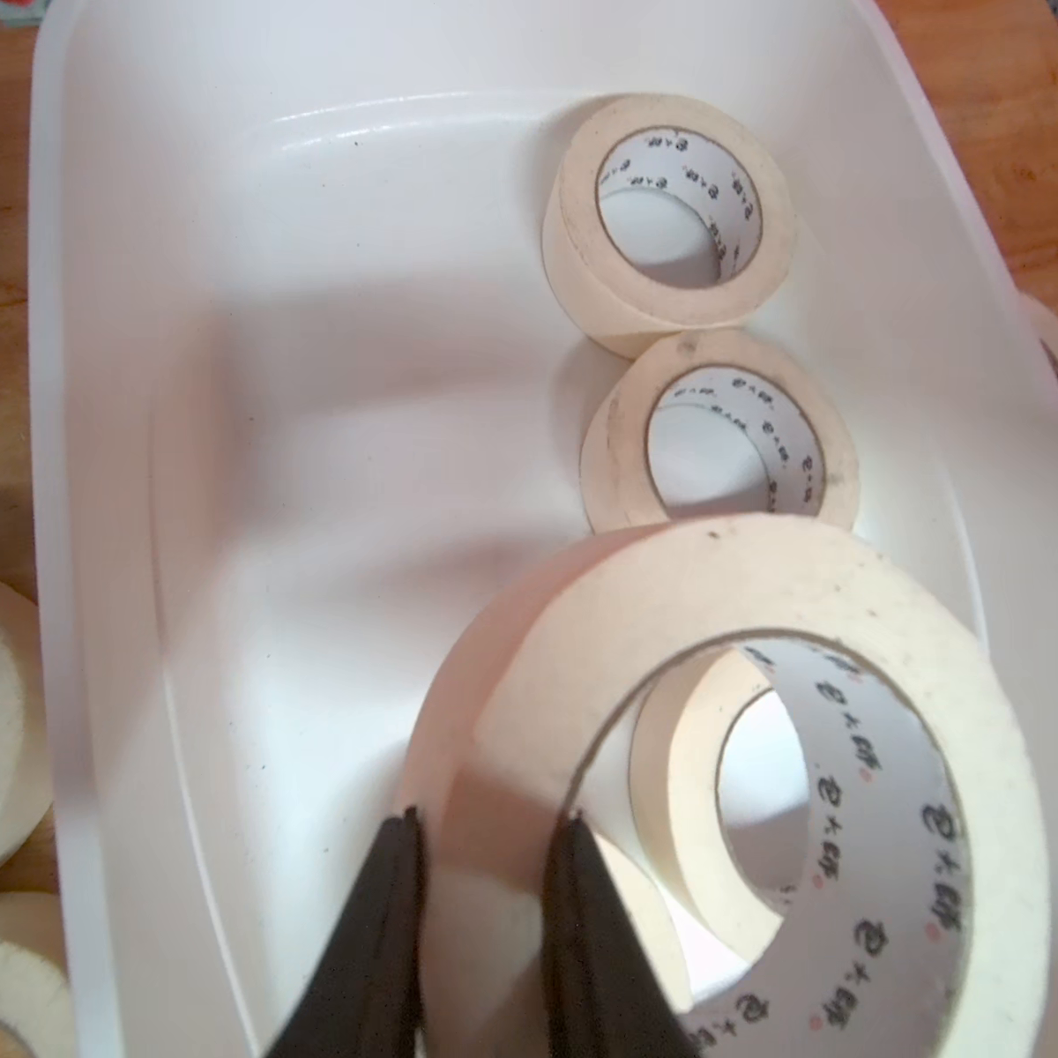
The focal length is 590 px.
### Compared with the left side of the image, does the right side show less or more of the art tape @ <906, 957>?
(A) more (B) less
(A)

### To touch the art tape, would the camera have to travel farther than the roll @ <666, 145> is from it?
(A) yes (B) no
(B)

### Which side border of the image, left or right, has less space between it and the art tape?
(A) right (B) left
(A)

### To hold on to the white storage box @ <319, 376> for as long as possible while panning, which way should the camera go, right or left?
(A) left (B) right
(A)

